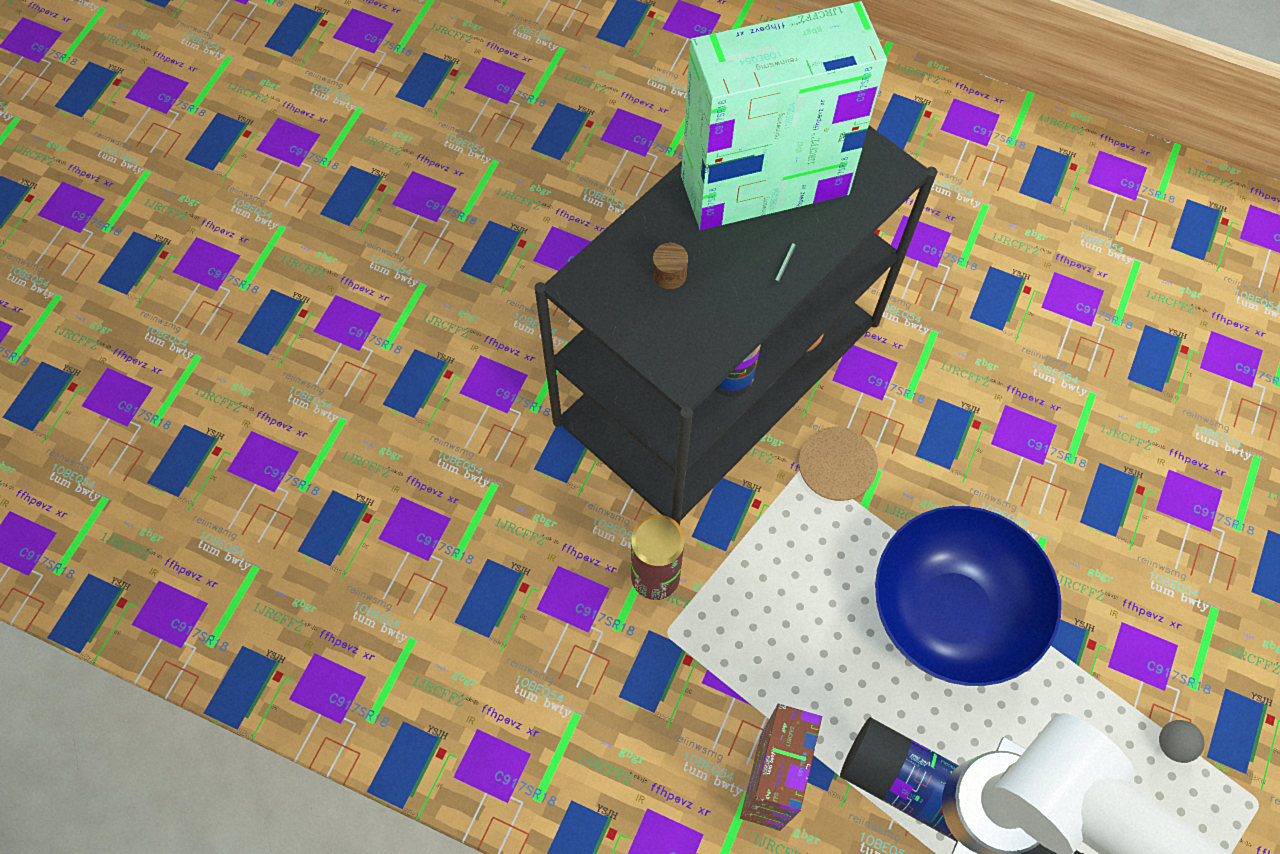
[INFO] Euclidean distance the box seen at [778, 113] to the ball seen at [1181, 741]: 2.5ft
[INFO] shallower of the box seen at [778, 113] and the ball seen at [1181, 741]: the box
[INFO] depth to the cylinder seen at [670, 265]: 3.8ft
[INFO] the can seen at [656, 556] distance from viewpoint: 4.2ft
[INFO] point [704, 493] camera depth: 4.7ft
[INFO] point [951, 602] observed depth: 4.5ft
